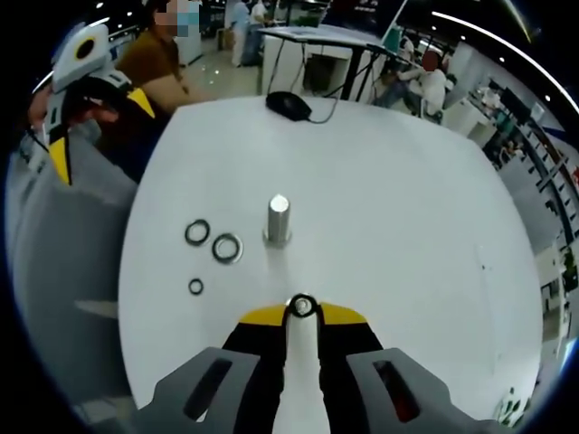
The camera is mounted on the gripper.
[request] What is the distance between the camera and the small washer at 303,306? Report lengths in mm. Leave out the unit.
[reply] 129
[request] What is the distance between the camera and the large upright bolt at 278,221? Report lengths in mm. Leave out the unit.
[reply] 172
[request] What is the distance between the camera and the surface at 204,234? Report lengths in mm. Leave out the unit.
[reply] 210
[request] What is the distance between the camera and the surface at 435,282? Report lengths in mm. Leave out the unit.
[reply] 211
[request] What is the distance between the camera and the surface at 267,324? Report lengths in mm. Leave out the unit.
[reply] 80
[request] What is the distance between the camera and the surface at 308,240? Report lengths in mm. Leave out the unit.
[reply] 223
